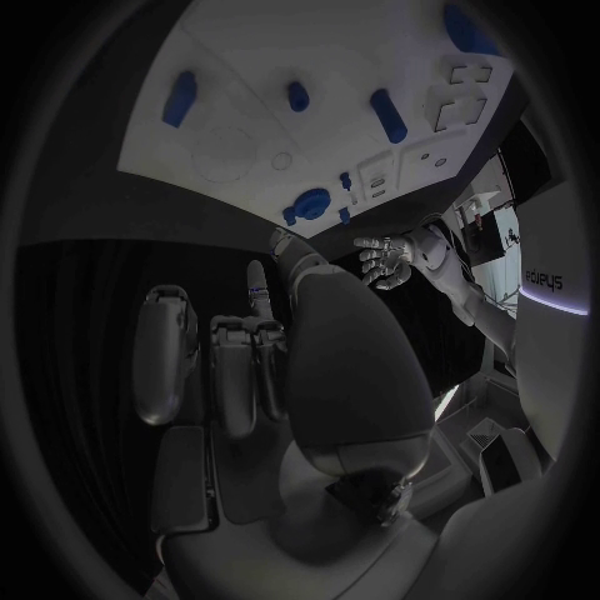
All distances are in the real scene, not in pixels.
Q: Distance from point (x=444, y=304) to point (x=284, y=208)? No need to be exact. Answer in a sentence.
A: That's roughly 1495 millimeters.
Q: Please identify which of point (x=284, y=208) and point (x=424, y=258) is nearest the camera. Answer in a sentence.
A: Point (x=284, y=208) sits closer.
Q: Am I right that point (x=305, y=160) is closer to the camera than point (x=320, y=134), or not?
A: no
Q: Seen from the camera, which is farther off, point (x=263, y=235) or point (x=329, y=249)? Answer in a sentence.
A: It's point (x=329, y=249).
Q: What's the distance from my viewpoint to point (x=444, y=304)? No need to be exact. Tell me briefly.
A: 1071 millimeters, roughly.
